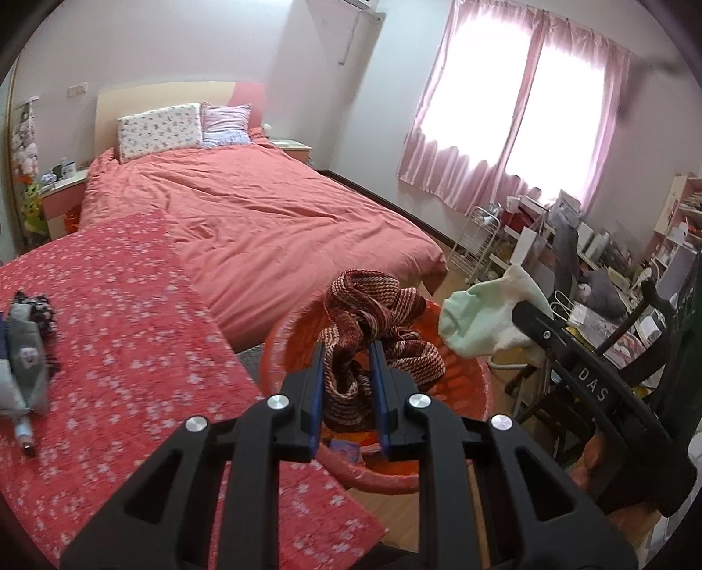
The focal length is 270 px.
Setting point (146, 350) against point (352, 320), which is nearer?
point (352, 320)

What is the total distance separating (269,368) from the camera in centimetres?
24.5

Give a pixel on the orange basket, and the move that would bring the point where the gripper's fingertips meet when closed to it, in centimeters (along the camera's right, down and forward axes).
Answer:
(465,386), offset (15.7, 10.0, 19.5)

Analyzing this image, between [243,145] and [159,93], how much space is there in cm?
85.5

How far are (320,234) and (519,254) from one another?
4.323ft

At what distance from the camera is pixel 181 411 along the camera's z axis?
171 mm

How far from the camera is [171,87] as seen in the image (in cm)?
123.2

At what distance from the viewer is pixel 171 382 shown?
0.187 metres

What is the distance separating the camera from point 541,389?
30.46 inches

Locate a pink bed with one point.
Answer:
(263,219)

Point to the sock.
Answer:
[478, 316]

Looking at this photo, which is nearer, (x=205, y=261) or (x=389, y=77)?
(x=205, y=261)

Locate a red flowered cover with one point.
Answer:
(114, 351)

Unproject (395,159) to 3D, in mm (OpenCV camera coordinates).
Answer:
(447, -1262, 2438)

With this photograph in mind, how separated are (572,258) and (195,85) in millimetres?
2600

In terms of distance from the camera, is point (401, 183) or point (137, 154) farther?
point (401, 183)

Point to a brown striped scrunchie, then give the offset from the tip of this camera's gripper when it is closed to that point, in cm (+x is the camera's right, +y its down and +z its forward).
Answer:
(373, 311), offset (1.1, -2.3, -0.1)

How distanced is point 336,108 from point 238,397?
10.192ft

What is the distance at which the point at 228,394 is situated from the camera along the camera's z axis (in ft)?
0.653

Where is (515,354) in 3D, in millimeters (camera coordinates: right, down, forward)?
(1038, 421, 1431)

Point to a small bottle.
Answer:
[24, 434]

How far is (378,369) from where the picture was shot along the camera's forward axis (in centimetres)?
9.4

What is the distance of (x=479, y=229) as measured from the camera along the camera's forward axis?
2.040 meters
